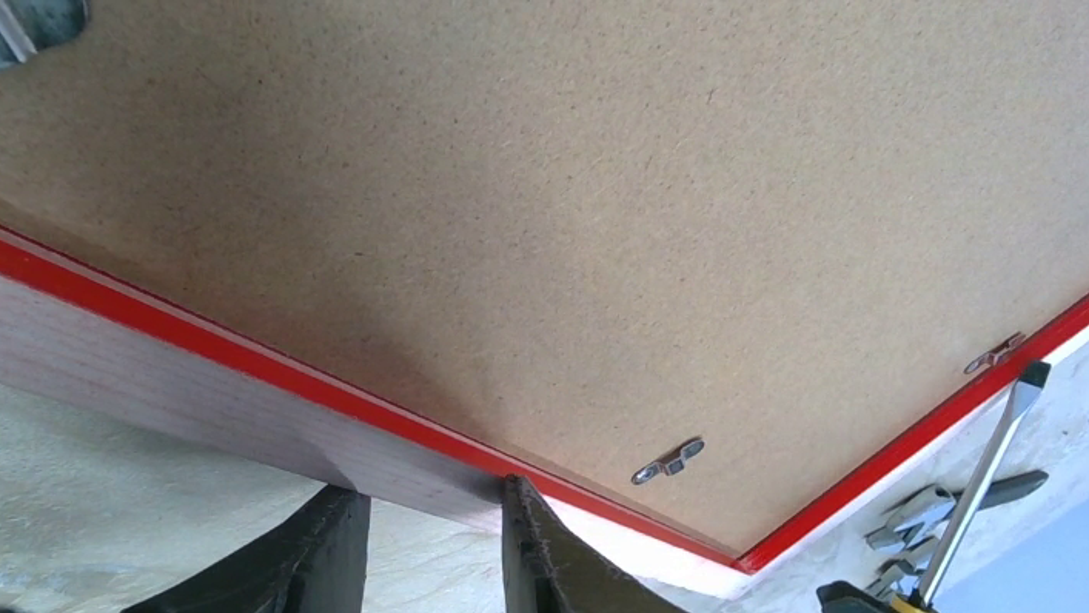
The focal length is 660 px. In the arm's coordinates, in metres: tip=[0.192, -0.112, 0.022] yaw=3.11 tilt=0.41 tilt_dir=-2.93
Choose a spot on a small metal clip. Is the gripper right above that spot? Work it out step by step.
Small metal clip: pixel (992, 358)
Going straight down, the gripper lands at: (435, 484)
Offset right in the picture: about 0.215 m
Offset up in the picture: about -0.033 m (measured in the arm's xy plane; from this camera angle, the point appears above the landing spot)
Picture right, in the arm's axes = (cos(yaw), sin(yaw)) = (cos(3.11), sin(3.11)) = (-1.000, 0.032)
Picture up, in the arm's axes = (-sin(yaw), cos(yaw)) = (-0.032, -1.000)
Move = offset right * picture right + offset up * picture up = 0.215 * (-1.000, 0.032) + (-0.033) * (-0.032, -1.000) = (-0.214, 0.040) m
Target = tip + move = (0.192, -0.112) + (-0.214, 0.040) = (-0.022, -0.072) m
Length of the move = sqrt((-0.214)^2 + 0.040^2) = 0.218 m
Lined up (within 0.02 m)? 0.218 >= 0.02, so no
